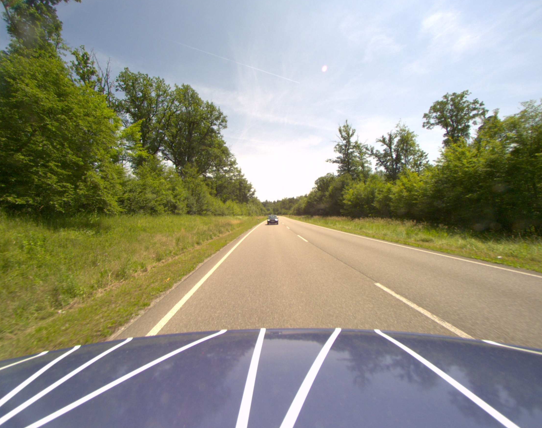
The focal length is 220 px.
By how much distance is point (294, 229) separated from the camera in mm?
23741

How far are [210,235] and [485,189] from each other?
696 inches

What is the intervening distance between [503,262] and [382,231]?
11.5 m

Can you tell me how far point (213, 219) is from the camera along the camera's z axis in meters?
27.6

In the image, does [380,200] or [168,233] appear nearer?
[168,233]

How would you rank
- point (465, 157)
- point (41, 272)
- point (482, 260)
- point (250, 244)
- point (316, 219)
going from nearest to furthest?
point (41, 272), point (482, 260), point (250, 244), point (465, 157), point (316, 219)

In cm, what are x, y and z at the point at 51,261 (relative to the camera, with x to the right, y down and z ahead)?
(-614, 134, 594)

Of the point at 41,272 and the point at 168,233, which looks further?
the point at 168,233

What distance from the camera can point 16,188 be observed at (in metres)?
7.87

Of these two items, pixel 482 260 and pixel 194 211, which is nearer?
pixel 482 260

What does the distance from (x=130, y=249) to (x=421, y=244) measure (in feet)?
46.4

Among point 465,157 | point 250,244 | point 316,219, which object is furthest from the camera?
point 316,219

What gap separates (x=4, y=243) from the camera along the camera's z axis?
559 cm

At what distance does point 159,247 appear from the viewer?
10.3 m

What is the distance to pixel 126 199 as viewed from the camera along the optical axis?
43.2ft

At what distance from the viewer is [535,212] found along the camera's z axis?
12.9m

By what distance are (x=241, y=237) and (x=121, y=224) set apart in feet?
26.3

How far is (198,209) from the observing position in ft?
88.8

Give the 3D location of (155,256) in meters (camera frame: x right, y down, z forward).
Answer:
(-5.13, 1.86, 9.57)

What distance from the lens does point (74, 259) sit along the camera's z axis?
6276 mm

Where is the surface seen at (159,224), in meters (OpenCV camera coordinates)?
(-7.90, 0.73, 15.27)

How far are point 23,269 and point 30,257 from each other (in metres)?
0.55

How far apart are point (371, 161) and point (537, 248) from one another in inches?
2876
